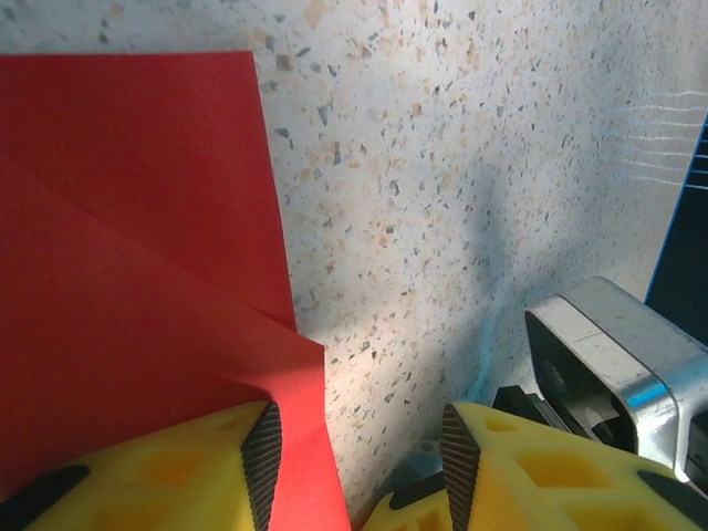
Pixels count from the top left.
(1) left or right of the gripper, the red sheet located at [146, 287]?
Solution: Hmm, left.
(2) As the gripper's camera sees it, which way, up or down, to aim at the red sheet located at [146, 287]?
Solution: It has to go up to point at the red sheet located at [146, 287].
